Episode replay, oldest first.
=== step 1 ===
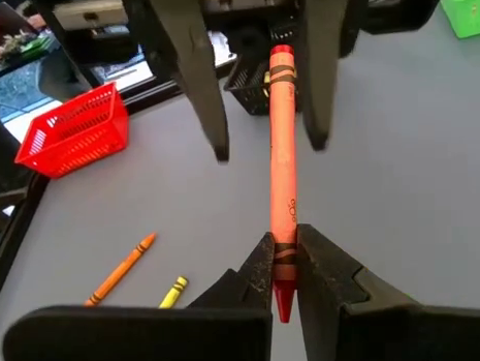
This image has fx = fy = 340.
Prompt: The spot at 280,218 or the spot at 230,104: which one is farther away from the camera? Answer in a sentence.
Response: From the camera's viewpoint, the farther of the spot at 280,218 and the spot at 230,104 is the spot at 230,104.

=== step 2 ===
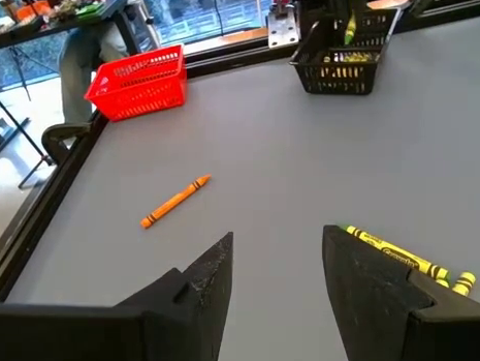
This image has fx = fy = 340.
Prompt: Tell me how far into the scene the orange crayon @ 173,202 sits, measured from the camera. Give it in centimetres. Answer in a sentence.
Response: Measured from the camera, the orange crayon @ 173,202 is 35.8 centimeters away.

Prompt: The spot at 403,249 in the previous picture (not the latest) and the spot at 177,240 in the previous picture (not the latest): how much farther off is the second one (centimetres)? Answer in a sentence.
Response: Compared with the spot at 403,249 in the previous picture (not the latest), the spot at 177,240 in the previous picture (not the latest) is farther from the lens by 8.4 centimeters.

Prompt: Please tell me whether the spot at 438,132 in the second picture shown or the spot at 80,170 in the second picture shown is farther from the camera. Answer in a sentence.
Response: Depth comparison of the spot at 438,132 in the second picture shown and the spot at 80,170 in the second picture shown: the farther is the spot at 80,170 in the second picture shown.

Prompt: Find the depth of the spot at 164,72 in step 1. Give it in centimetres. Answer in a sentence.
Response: The spot at 164,72 in step 1 lies at roughly 15.9 centimeters from the camera.

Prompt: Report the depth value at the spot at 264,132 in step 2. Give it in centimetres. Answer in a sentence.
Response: Looking through the camera, the spot at 264,132 in step 2 is about 42.1 centimeters away.

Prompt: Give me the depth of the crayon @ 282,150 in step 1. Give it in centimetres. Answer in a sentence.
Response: The crayon @ 282,150 in step 1 lies at roughly 10.5 centimeters from the camera.

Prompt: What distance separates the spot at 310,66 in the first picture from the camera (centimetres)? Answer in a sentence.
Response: The spot at 310,66 in the first picture is at a depth of 11.6 centimeters.

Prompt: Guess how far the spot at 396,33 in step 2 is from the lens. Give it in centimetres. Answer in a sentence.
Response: The distance between the lens and the spot at 396,33 in step 2 is 53.4 centimeters.

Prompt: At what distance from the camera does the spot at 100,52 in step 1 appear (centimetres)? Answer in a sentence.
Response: Looking through the camera, the spot at 100,52 in step 1 is about 17.2 centimeters away.

